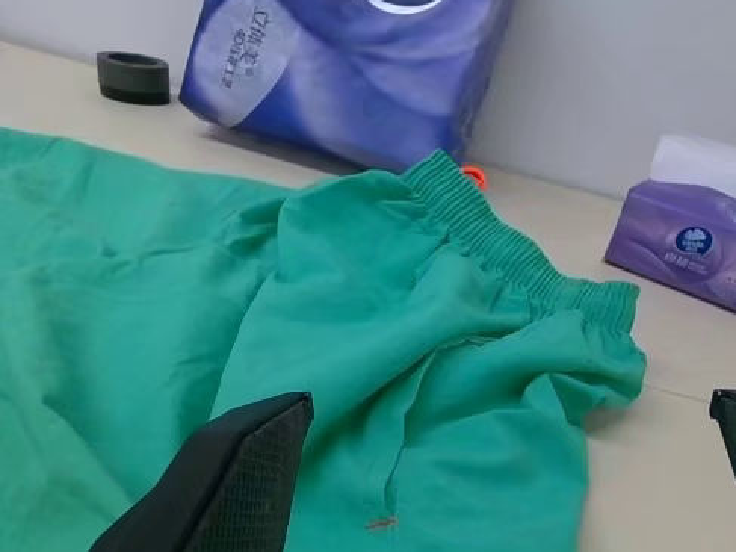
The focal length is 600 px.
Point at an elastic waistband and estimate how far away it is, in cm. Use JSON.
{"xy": [437, 180], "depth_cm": 34.8}
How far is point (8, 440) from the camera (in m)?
0.17
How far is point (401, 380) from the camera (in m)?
0.25
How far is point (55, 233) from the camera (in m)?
0.31
